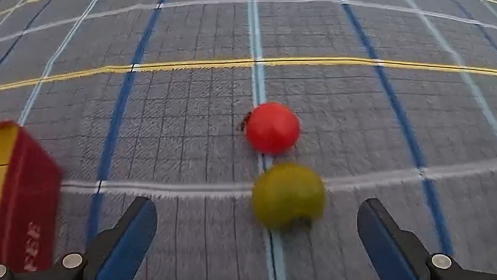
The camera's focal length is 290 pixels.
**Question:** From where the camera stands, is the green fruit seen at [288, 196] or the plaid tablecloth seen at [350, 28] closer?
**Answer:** The green fruit

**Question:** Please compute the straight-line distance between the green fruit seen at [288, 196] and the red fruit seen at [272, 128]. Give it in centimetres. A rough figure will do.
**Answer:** Approx. 5 centimetres

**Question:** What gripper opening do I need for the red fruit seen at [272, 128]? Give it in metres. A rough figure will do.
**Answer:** Approx. 0.03 metres

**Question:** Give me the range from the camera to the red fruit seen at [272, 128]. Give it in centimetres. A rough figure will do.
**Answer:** Approx. 16 centimetres

